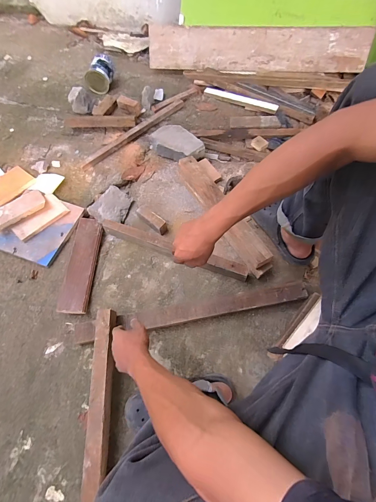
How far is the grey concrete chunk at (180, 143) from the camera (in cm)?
106.1
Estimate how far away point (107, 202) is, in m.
0.92
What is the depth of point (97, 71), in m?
1.19
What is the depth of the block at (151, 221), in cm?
92.5
